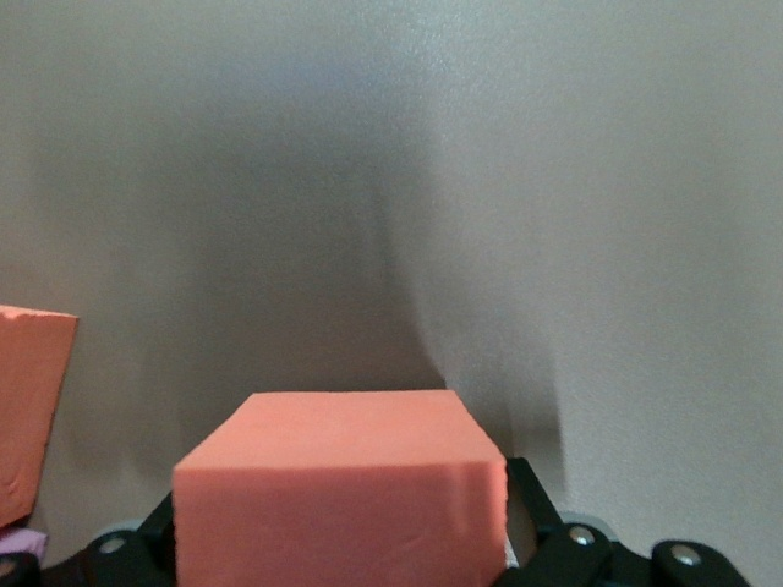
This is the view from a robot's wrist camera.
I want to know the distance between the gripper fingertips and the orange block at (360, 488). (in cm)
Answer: 8
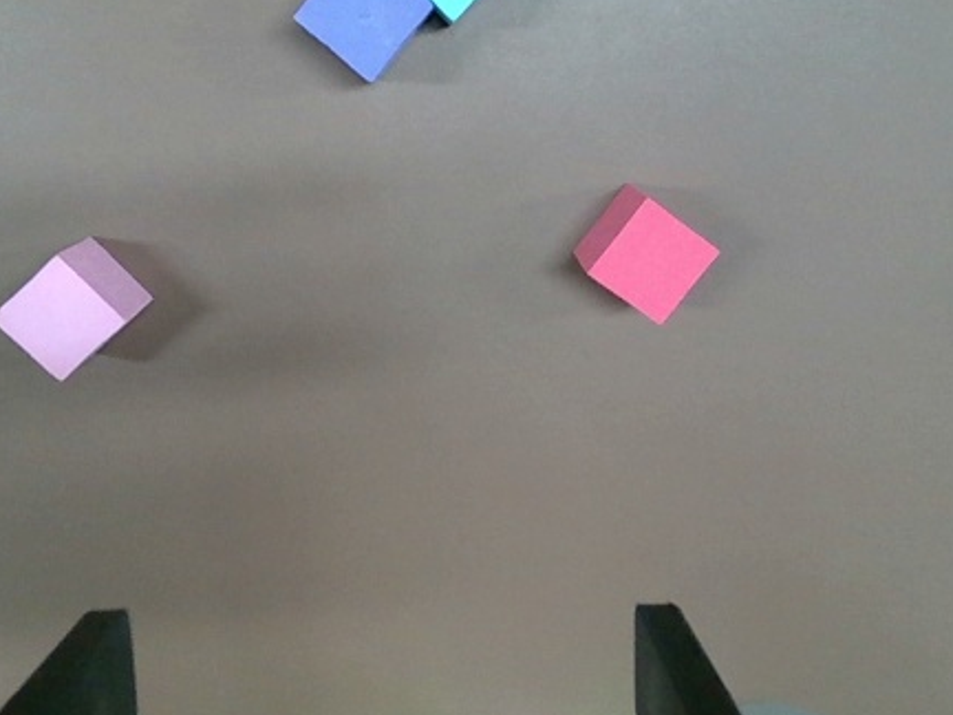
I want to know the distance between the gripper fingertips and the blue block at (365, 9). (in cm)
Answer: 40
